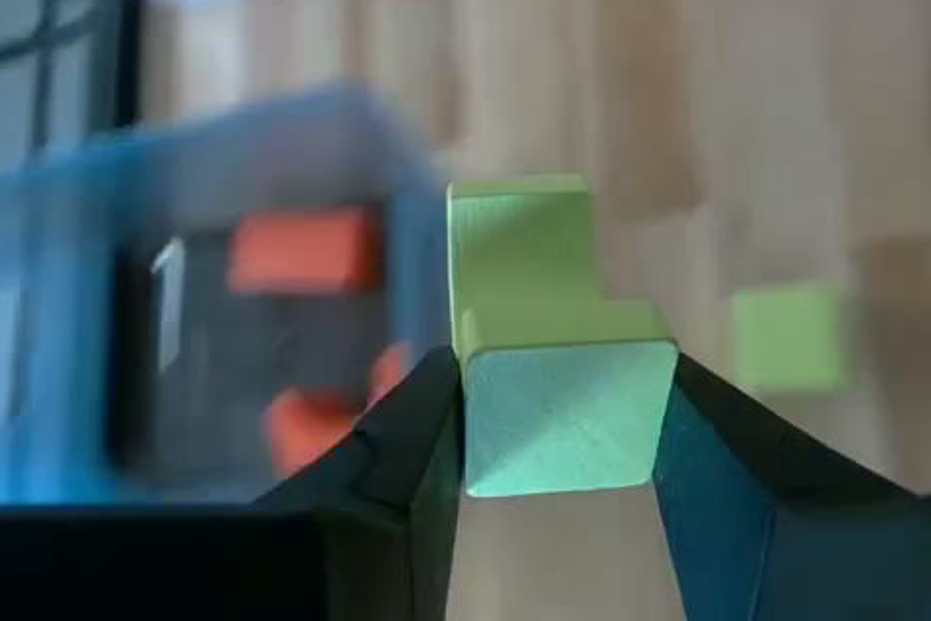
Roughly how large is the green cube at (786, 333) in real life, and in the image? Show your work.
True span ≈ 3.3 cm
Opposite edges: (785, 283), (789, 394)
Apparent span = √((789 - 785)² + (394 - 283)²) = 111 px
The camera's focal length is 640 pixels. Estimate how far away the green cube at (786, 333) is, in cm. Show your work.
Depth = focal length × true span / apparent span = 640 × 3.3 / 111 = 19.0 cm
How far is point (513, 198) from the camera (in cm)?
13.3
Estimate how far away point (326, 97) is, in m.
0.20
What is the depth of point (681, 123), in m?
0.24
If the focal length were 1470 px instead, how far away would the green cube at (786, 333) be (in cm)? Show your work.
Depth = focal length × true span / apparent span = 1470 × 3.3 / 111 = 43.7 cm
